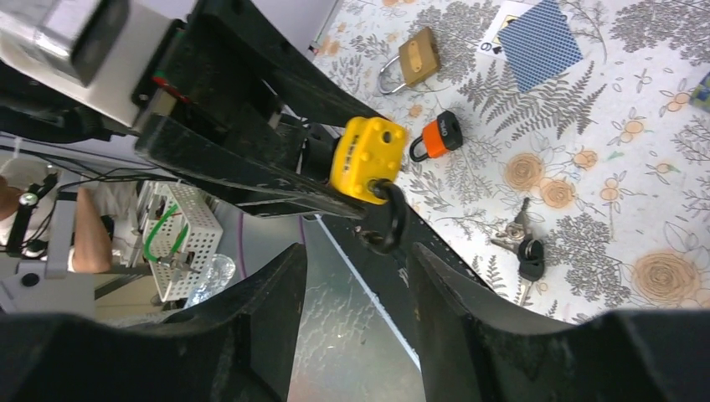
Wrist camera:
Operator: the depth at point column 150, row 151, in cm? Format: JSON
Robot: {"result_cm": 16.0}
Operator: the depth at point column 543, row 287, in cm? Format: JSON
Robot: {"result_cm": 34.3}
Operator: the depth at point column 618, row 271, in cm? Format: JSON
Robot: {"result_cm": 30.3}
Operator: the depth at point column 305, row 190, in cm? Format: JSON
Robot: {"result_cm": 20.2}
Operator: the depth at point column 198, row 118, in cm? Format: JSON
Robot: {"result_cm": 20.3}
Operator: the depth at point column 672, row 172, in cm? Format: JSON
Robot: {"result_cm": 28.8}
